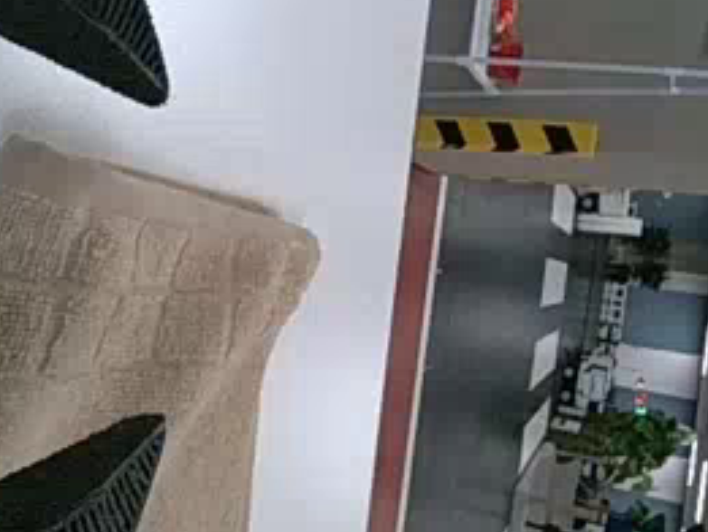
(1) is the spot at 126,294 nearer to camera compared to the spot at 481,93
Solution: yes
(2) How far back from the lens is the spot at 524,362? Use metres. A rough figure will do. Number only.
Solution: 5.9
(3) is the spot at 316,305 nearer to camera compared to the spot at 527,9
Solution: yes
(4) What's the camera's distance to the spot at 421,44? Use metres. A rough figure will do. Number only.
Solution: 0.5
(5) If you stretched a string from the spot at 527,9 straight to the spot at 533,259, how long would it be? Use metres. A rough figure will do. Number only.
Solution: 4.0
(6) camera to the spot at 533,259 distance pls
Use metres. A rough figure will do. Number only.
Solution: 5.7
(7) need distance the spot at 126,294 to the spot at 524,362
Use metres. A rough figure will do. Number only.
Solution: 6.1
